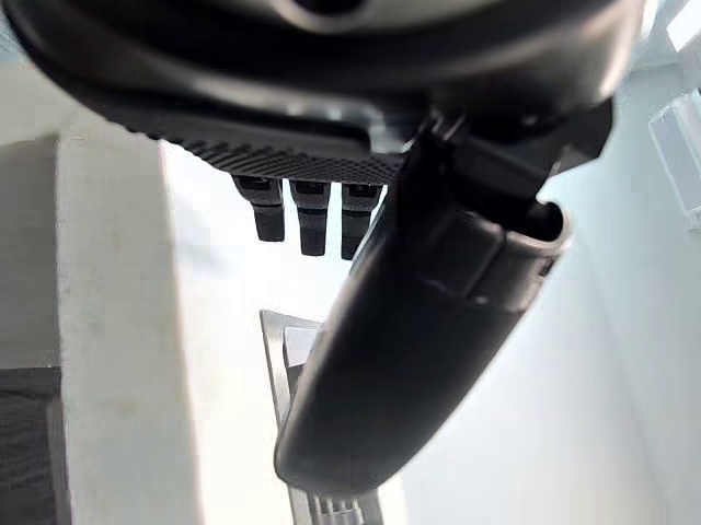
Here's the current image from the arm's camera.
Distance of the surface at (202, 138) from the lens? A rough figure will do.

6 cm

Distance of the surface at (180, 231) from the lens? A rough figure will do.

10 cm

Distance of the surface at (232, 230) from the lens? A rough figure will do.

15 cm

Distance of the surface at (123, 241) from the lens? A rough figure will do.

10 cm

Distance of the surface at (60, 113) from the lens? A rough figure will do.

15 cm

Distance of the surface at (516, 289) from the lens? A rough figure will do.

6 cm

